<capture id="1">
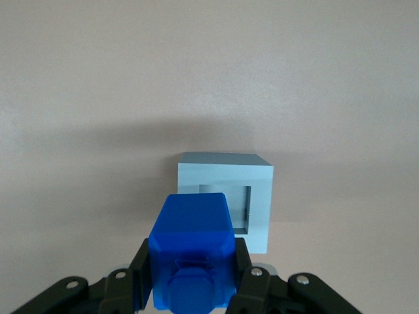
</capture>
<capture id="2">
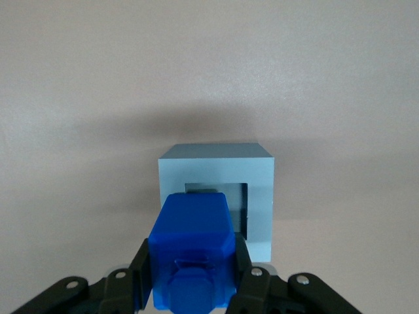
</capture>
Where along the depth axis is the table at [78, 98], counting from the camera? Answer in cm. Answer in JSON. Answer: {"estimate_cm": 26.9}
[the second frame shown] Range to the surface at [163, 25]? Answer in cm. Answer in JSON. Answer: {"estimate_cm": 25.3}
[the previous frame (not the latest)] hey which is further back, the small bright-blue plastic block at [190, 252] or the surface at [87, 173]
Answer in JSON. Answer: {"estimate": "surface at [87, 173]"}
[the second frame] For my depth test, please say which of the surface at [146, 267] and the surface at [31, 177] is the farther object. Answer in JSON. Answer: {"estimate": "surface at [31, 177]"}
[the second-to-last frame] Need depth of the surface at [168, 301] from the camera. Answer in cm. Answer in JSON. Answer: {"estimate_cm": 12.1}
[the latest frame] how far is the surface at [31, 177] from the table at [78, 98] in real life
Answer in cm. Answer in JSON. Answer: {"estimate_cm": 11.0}
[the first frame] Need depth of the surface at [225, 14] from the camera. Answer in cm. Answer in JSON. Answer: {"estimate_cm": 29.3}
